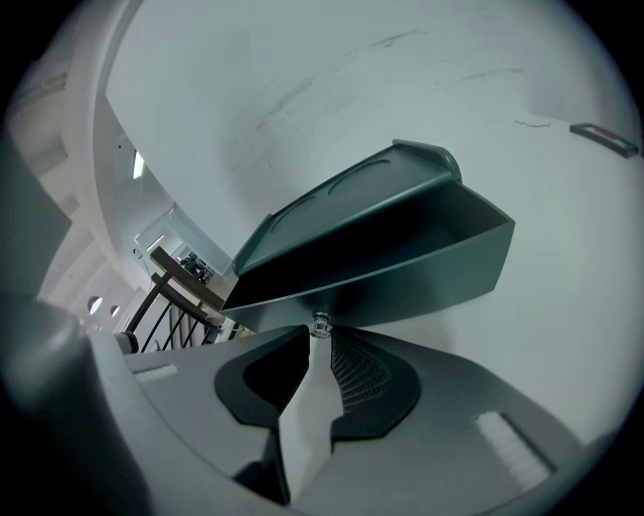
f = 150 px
<question>I want to know how far the surface at x=408, y=181 is from the camera. (Unit: centimetres) Don't use digits.</question>
<answer>Eleven centimetres</answer>
<question>Is the surface at x=378, y=134 further away from the camera than the surface at x=366, y=170? True or false?</question>
<answer>True</answer>
<question>The surface at x=210, y=152 is how far from the camera in centimetres? Don't use digits.</question>
<answer>Thirty-nine centimetres</answer>
<question>Is the surface at x=193, y=294 in excess of 300 centimetres from the lens? True or false?</question>
<answer>False</answer>
<question>I'm wondering how far the surface at x=378, y=134 is from the surface at x=193, y=294. (Unit: centimetres) Don't use digits.</question>
<answer>Two hundred six centimetres</answer>
<question>Using depth, how far is the surface at x=408, y=181 from the surface at x=210, y=152 in centimetres? Don't use digits.</question>
<answer>Sixty centimetres</answer>
